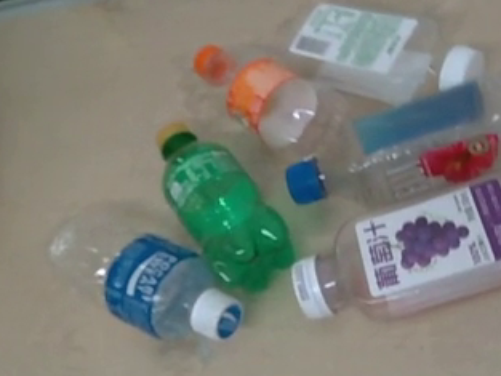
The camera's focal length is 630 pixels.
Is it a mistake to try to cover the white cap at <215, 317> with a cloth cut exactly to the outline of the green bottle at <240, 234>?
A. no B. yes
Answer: A.
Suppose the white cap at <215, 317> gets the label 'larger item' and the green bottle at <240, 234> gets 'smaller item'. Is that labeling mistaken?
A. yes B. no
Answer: A.
